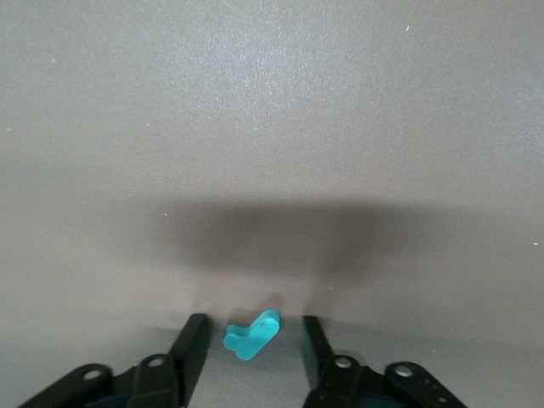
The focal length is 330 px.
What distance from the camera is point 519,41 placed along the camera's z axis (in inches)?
5.09

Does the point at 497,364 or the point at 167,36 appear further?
the point at 497,364

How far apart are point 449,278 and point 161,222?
13.2 cm

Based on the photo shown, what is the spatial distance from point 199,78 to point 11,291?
0.437 feet

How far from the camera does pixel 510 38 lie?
129mm

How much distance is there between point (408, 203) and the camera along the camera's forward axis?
142 mm

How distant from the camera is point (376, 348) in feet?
0.51

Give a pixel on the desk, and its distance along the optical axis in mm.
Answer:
[273, 128], 138 mm

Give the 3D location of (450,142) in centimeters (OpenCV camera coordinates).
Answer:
(7.4, -2.7, 13.7)

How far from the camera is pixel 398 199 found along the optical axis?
0.465 ft

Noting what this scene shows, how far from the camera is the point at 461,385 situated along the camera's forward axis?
157 mm

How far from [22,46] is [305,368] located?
0.18 meters

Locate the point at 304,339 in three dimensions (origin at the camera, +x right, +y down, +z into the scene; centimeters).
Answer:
(1.3, 5.9, 14.7)

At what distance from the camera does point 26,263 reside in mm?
152

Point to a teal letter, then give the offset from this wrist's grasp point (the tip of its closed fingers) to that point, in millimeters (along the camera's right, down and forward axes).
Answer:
(252, 334), offset (0, -5, -15)

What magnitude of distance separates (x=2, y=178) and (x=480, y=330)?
0.23 meters

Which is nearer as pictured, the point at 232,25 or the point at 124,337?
the point at 232,25

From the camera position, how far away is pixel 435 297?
0.490 feet
